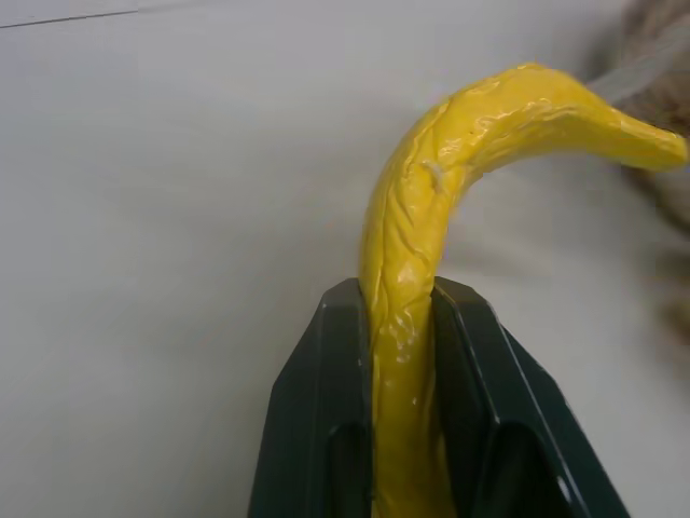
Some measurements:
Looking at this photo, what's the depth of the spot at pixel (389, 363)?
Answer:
7.4 cm
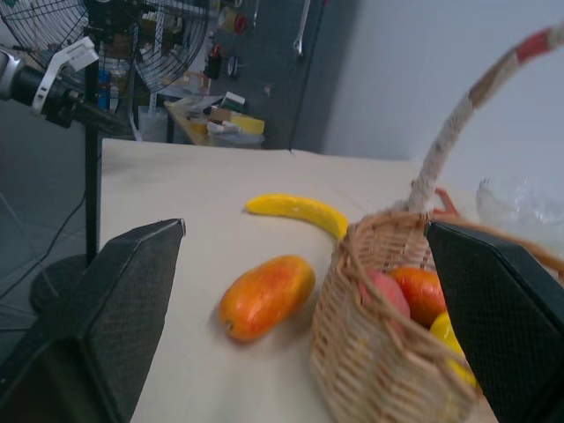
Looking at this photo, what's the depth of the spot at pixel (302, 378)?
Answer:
25.5 cm
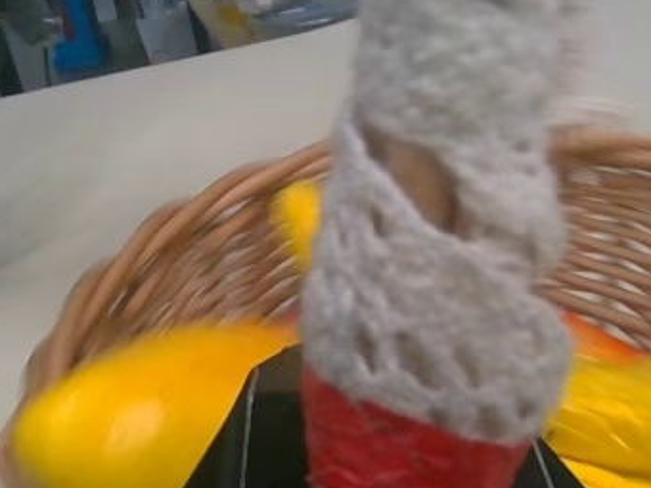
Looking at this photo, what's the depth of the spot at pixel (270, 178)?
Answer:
23.1 cm
